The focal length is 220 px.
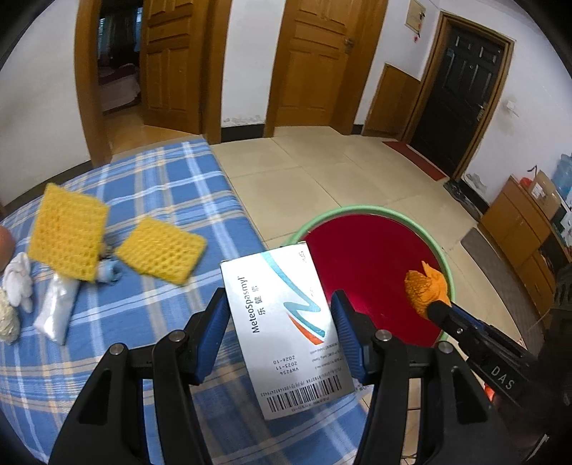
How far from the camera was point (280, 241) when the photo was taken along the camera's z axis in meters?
0.97

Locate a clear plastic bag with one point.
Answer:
[57, 311]

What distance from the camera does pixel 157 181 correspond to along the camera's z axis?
262mm

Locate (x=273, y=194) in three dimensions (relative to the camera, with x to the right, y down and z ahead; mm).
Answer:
(-53, -228, 1178)

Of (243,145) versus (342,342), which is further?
(243,145)

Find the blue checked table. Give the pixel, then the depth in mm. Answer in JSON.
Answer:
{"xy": [161, 186], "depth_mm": 256}

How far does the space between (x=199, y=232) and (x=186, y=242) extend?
3.2cm

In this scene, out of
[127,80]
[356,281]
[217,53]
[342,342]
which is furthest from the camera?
[127,80]

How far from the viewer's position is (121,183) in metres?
0.25

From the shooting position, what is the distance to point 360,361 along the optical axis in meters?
0.07

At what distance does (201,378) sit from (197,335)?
1.8 centimetres

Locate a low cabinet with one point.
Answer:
[518,243]

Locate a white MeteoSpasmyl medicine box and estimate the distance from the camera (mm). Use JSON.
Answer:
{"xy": [286, 329], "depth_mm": 100}

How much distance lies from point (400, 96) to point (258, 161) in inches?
74.58

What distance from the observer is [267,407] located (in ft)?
0.27

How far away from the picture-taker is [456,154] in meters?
1.80

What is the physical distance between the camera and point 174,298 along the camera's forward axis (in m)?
0.17

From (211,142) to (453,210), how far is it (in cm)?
206.2

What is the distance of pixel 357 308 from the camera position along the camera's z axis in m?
0.44

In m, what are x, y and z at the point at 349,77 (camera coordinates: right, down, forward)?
(0.635, -1.544, 1.645)

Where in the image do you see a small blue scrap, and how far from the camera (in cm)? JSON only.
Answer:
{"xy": [109, 272], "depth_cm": 15.2}

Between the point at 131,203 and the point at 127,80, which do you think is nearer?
the point at 131,203
